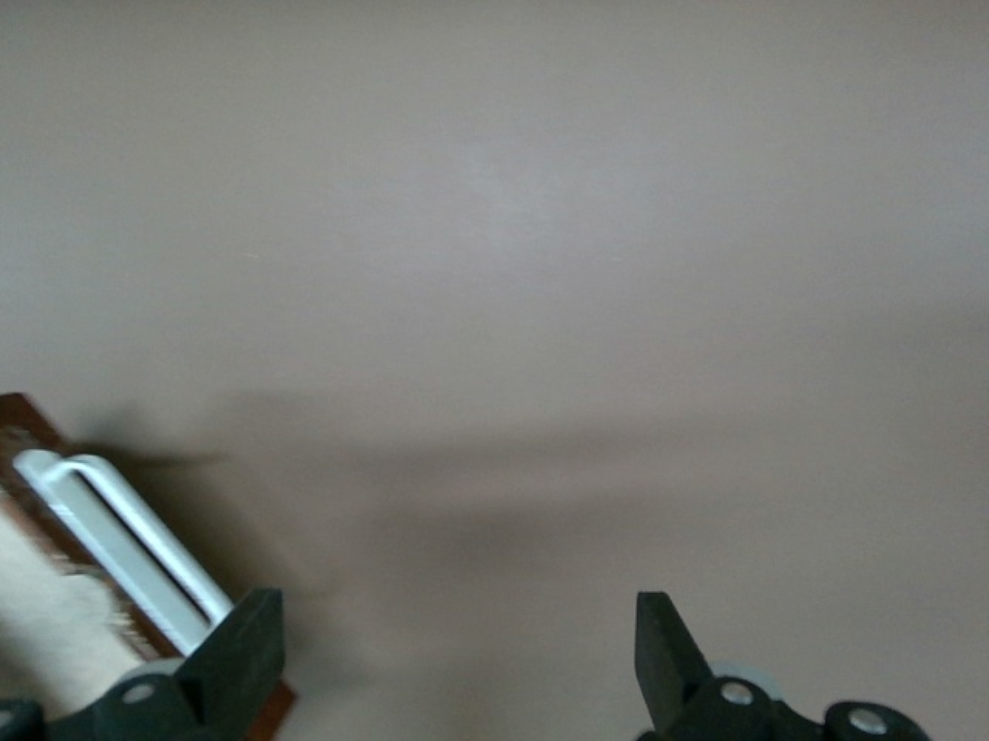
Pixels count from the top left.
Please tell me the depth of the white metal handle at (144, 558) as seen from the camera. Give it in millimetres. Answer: 427 millimeters
